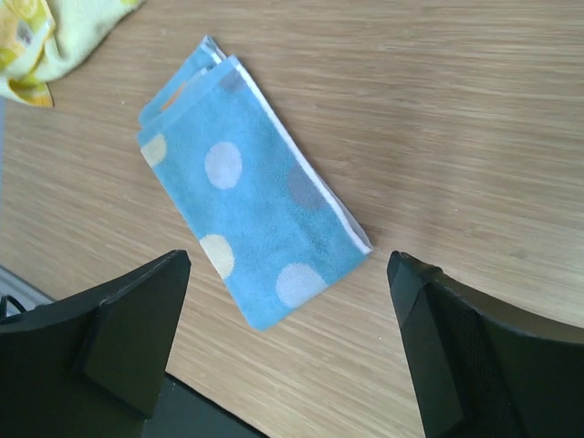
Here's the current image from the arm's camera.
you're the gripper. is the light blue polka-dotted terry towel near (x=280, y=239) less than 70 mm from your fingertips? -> No.
